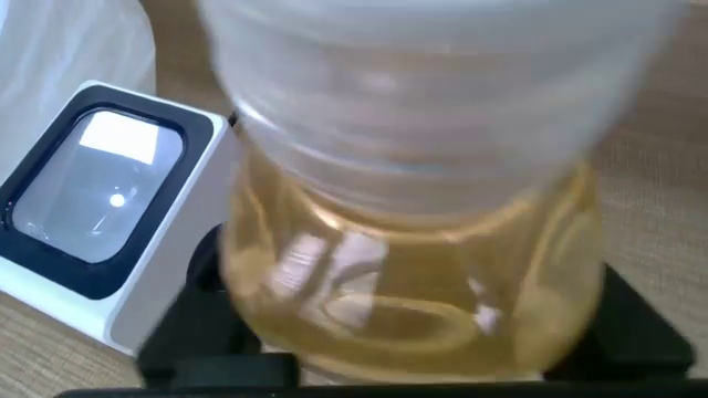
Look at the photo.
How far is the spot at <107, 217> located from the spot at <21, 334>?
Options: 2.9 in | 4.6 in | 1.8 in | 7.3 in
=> 4.6 in
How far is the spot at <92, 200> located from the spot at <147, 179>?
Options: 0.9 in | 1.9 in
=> 0.9 in
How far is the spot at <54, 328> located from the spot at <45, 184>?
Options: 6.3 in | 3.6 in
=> 3.6 in
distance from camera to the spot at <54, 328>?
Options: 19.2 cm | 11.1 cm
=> 19.2 cm
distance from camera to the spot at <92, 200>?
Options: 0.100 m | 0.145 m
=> 0.145 m
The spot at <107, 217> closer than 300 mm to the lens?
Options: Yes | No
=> Yes
